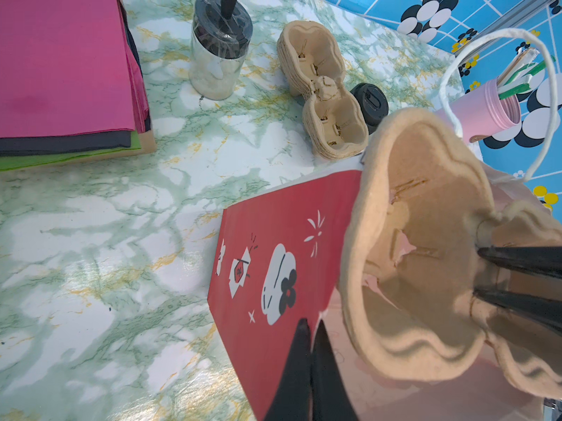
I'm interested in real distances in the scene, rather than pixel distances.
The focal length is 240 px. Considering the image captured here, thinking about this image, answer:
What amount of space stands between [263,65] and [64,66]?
25.5cm

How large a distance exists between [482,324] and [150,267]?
12.35 inches

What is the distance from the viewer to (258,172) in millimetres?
366

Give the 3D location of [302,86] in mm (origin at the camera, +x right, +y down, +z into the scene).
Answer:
(35, -181, 354)

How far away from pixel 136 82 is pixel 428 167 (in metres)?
0.318

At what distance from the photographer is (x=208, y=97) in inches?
13.77

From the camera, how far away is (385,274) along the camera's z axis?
14.3cm

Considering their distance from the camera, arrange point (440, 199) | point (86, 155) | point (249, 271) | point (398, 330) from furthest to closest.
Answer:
1. point (86, 155)
2. point (249, 271)
3. point (440, 199)
4. point (398, 330)

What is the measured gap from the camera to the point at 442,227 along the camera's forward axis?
0.128m

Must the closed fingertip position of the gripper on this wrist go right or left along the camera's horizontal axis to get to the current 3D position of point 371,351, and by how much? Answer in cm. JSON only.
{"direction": "right", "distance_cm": 1.9}

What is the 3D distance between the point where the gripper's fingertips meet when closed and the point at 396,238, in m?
0.082

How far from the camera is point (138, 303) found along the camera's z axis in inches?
11.45

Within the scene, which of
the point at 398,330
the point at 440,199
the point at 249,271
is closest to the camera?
the point at 398,330

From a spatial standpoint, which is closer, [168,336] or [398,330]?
[398,330]

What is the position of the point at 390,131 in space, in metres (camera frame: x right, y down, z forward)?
(0.042, -0.028, 0.084)

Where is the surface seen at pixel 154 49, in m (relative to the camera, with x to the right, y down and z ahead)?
(-0.173, -0.208, 0.335)

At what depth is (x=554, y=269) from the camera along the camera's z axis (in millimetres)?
91

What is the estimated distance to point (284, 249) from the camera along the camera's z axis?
0.421 feet

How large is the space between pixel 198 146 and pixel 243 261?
0.687 ft

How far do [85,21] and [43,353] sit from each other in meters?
0.310

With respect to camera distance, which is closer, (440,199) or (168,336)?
(440,199)

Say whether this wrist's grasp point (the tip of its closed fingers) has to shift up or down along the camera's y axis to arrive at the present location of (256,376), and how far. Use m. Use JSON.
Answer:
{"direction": "down", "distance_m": 0.036}

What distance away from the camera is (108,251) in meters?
0.288

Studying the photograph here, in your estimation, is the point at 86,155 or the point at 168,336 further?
the point at 168,336

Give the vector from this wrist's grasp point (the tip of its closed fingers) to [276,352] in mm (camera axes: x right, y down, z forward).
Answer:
(-12, 17, 18)

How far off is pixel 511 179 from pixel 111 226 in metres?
0.377

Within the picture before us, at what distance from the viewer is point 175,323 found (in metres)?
0.301
